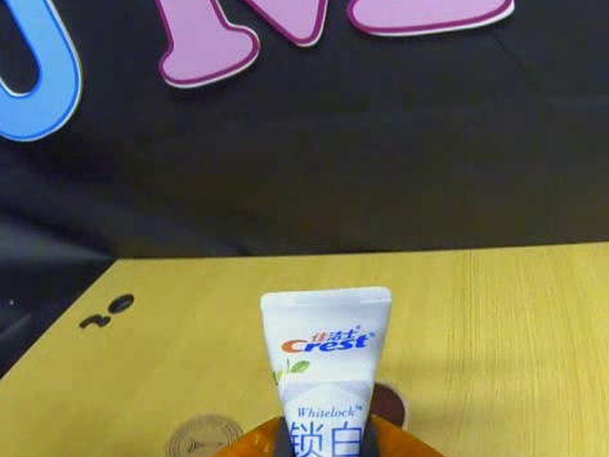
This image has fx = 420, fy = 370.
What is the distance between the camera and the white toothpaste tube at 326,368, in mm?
134 millimetres
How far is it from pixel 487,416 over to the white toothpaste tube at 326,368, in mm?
264 millimetres
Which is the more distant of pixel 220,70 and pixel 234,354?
pixel 234,354
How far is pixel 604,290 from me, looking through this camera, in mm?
373 millimetres
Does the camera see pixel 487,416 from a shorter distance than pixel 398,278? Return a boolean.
true
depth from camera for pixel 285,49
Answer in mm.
377 millimetres
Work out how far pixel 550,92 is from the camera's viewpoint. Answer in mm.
338 millimetres
